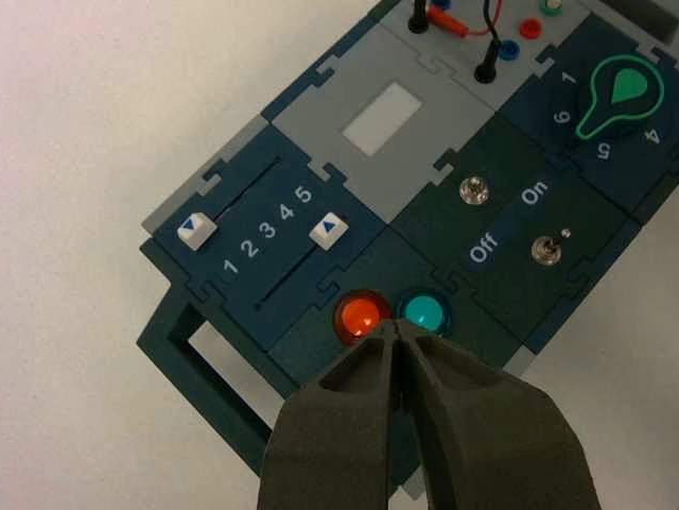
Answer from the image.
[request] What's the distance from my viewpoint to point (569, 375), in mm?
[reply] 317 millimetres
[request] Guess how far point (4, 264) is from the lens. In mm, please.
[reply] 374 millimetres
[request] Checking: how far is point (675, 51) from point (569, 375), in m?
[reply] 0.226 metres
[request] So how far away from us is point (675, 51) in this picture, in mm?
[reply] 281 millimetres
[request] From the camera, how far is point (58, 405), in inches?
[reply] 13.5 inches
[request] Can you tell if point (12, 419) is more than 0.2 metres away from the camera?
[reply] yes
